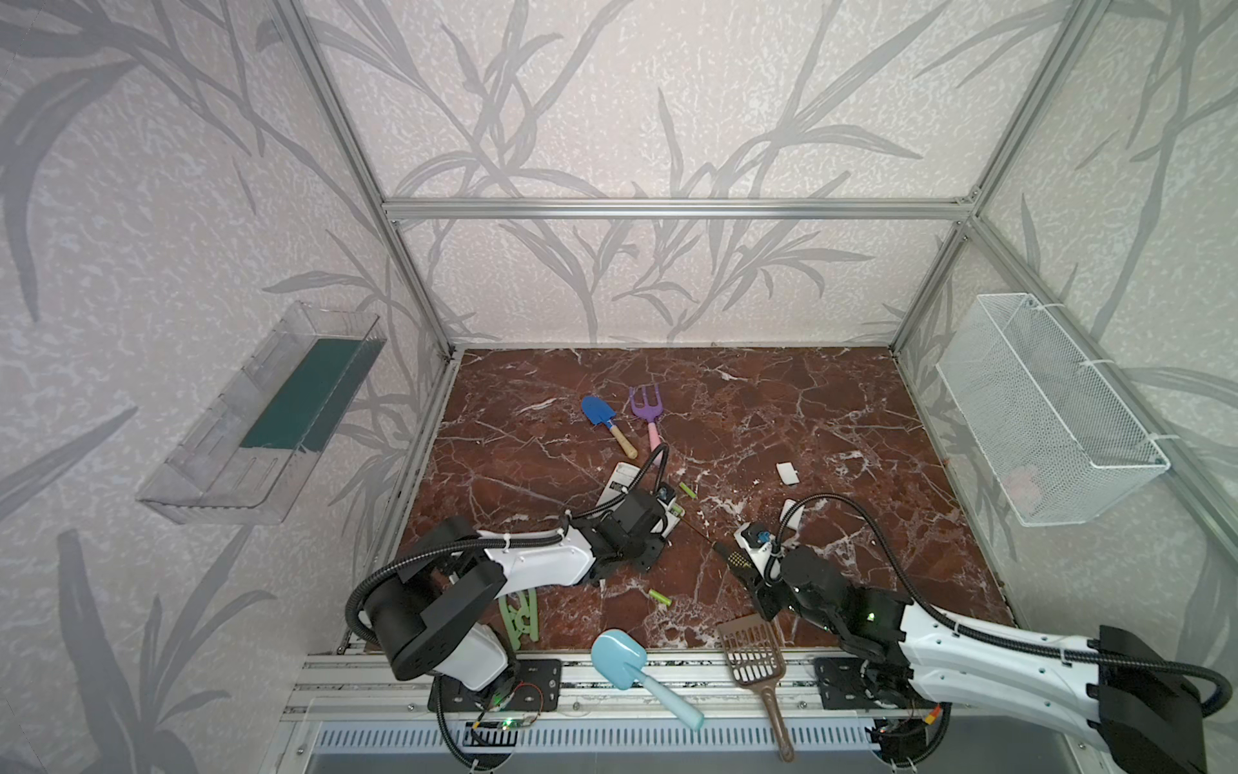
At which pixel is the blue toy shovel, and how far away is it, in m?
(596, 410), 1.140 m
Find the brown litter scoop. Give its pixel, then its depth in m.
(753, 645), 0.794 m
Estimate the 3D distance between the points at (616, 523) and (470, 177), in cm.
73.1
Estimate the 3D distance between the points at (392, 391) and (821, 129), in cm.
102.8
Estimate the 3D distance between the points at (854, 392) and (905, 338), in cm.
23.6
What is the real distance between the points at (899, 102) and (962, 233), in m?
0.318
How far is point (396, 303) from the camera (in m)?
1.069
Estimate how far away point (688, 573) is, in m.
0.880
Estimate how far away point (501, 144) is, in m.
0.894
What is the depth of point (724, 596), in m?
0.851
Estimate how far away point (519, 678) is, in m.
0.755
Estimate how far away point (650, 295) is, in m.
1.172
